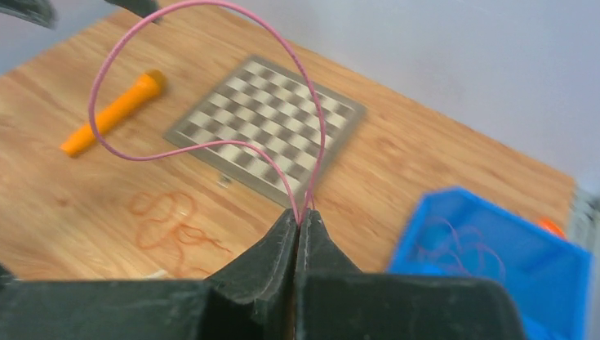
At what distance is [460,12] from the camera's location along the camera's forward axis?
1.958 ft

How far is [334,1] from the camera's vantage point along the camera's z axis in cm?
71.9

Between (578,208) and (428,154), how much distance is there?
316 millimetres

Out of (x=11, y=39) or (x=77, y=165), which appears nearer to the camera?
(x=77, y=165)

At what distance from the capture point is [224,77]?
0.776m

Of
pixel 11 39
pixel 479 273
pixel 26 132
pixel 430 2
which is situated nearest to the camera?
pixel 479 273

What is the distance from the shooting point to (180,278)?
534 millimetres

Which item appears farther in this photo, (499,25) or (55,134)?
(55,134)

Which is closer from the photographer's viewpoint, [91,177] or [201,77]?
[91,177]

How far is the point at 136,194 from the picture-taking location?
608 millimetres

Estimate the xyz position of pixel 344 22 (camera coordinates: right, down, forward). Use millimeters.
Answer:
(95, -311, 739)

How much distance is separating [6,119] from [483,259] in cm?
90.1

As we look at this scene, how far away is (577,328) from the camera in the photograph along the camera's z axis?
0.416 meters

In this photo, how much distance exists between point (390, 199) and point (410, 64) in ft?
0.965

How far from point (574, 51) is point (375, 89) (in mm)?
362

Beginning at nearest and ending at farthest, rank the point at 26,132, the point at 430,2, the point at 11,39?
1. the point at 430,2
2. the point at 26,132
3. the point at 11,39

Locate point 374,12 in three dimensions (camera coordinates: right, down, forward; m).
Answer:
(0.147, -0.310, 0.688)

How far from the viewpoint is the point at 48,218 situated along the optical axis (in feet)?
1.883

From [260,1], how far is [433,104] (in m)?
0.467

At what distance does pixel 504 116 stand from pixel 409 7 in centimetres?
28.4

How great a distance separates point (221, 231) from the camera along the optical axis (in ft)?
1.901

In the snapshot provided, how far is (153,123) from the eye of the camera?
2.275ft

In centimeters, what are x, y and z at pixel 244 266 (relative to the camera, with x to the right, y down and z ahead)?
(-1.3, 2.3, 8.4)
